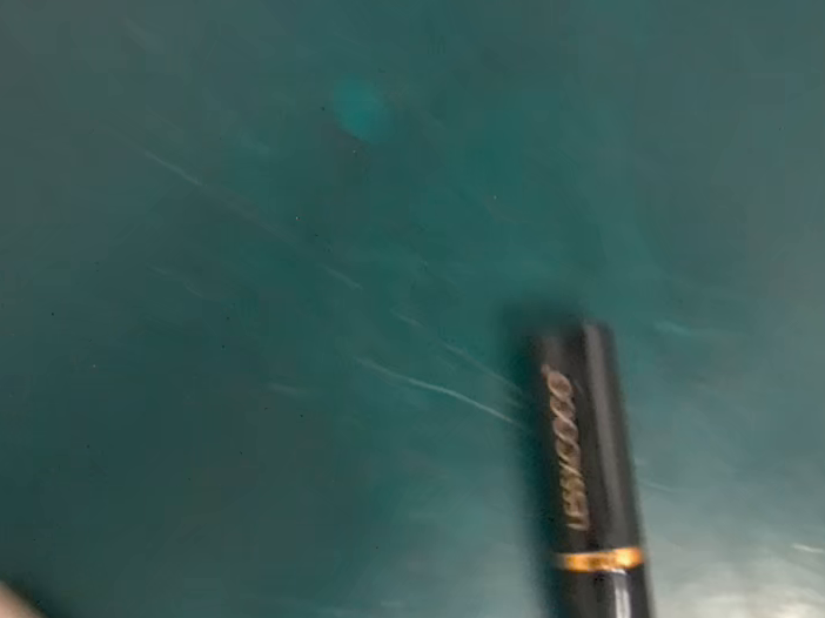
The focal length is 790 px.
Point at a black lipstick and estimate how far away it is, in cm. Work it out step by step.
Position in the image: (577, 383)
Edge pixels: (553, 522), (637, 509)
Size in pixels = sqrt((637 - 553)^2 + (522 - 509)^2) = 85 px
True size: about 1.9 cm
Depth = focal length * true size / size in pixels = 790 * 1.9 / 85 = 17.7 cm
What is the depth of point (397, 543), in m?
0.188
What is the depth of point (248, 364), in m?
0.189
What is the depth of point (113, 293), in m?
0.188
